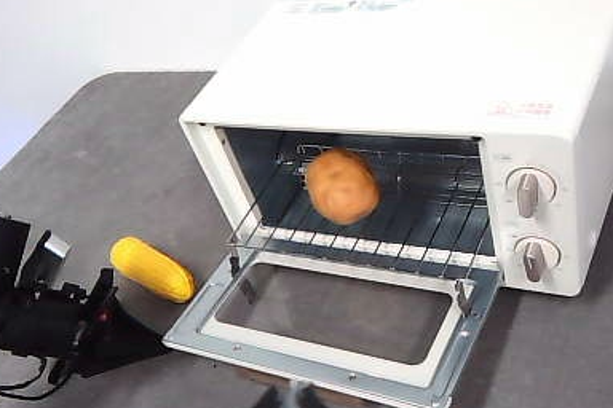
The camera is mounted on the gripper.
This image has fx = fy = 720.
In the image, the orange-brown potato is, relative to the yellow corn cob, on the right.
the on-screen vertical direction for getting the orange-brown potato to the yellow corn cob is down
